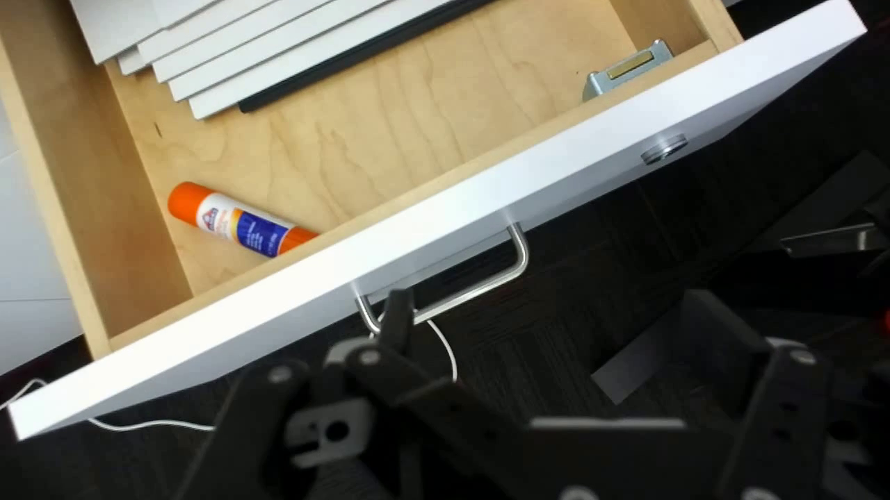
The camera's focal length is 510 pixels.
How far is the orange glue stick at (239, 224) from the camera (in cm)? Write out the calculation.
Real size: about 2.4 cm
Edge pixels: (233, 240), (247, 205)
Size in the image = sqrt((247 - 233)^2 + (240 - 205)^2) = 38 px
Depth = focal length * real size / size in the image = 510 * 2.4 / 38 = 32.2 cm
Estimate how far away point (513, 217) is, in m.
0.273
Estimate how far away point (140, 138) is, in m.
0.367
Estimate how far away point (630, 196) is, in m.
0.963
